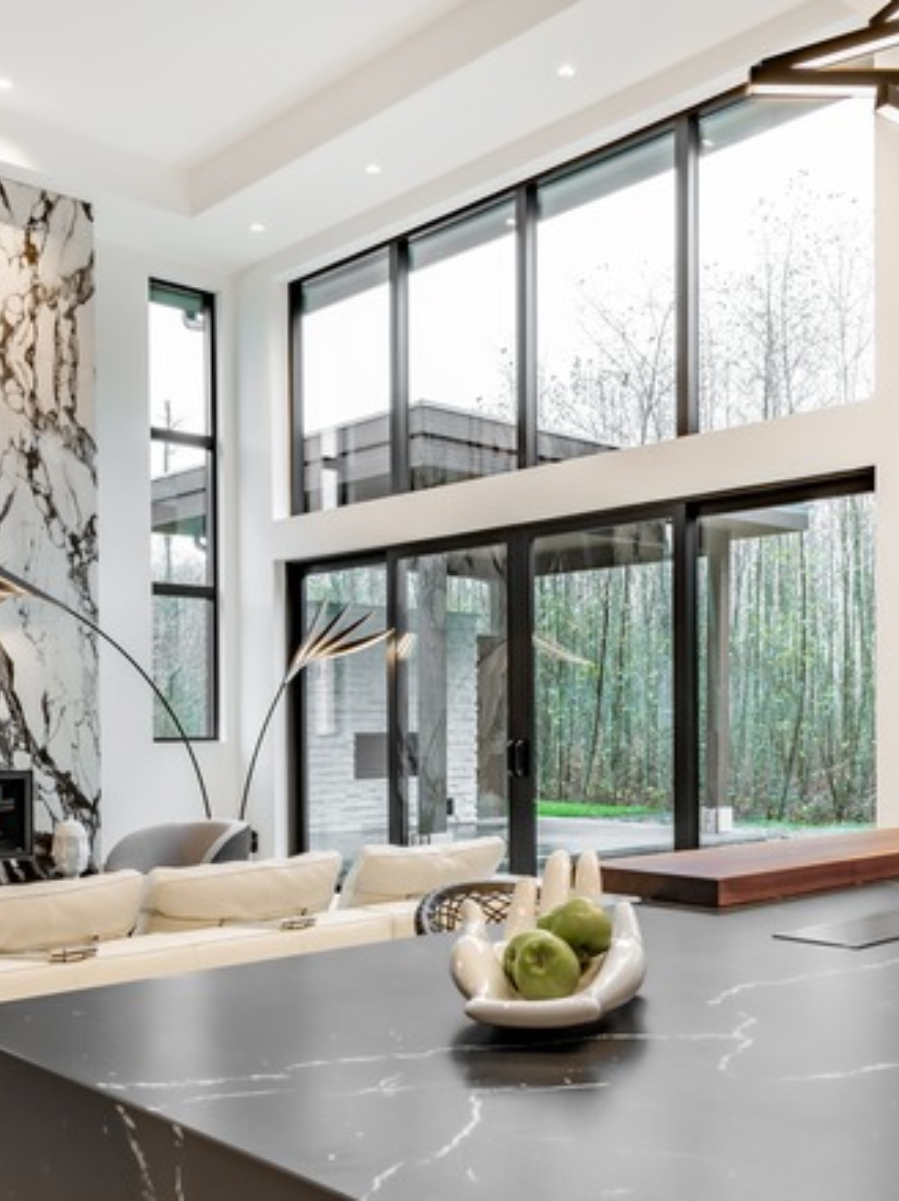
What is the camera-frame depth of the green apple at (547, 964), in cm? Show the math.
Edges: (502, 965), (582, 965)
True size across the view ~ 8.0 cm
Size in the image = 582 - 502 = 80 px
Focal length ~ 1320 px
Distance from the camera = focal length * true size / size in the image = 1320 * 8.0 / 80 = 132.0 cm
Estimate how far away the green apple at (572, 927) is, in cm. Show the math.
Edges: (552, 909), (607, 950)
True size across the view ~ 7.6 cm
Size in the image = sqrt((607 - 552)**2 + (950 - 909)**2) = 69 px
Distance from the camera = focal length * true size / size in the image = 1320 * 7.6 / 69 = 145.4 cm
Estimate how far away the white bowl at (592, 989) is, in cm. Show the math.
Edges: (451, 973), (646, 962)
True size across the view ~ 20.0 cm
Size in the image = sqrt((646 - 451)**2 + (973 - 962)**2) = 195 px
Distance from the camera = focal length * true size / size in the image = 1320 * 20.0 / 195 = 135.4 cm
